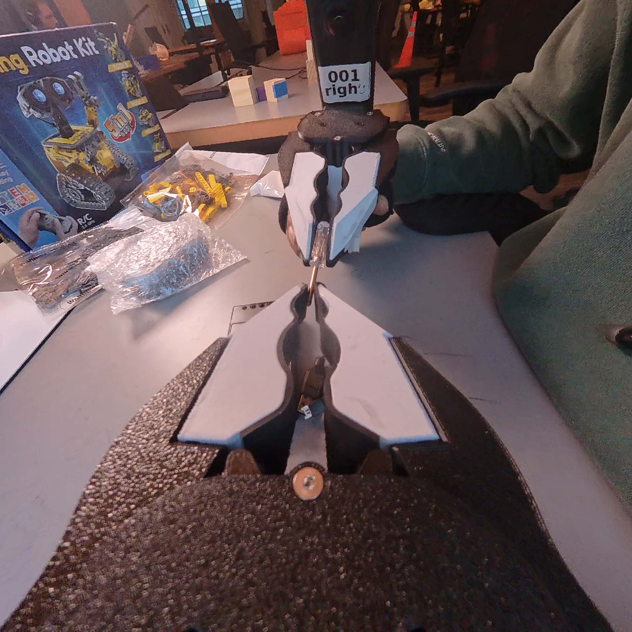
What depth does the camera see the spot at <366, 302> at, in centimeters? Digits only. 26.5
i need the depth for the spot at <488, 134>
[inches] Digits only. 11.6
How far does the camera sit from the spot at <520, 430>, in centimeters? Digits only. 17.3
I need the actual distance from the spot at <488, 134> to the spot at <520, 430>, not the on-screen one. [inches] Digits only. 12.1
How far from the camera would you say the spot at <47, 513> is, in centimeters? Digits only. 17.5
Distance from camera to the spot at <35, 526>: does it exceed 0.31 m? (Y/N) N
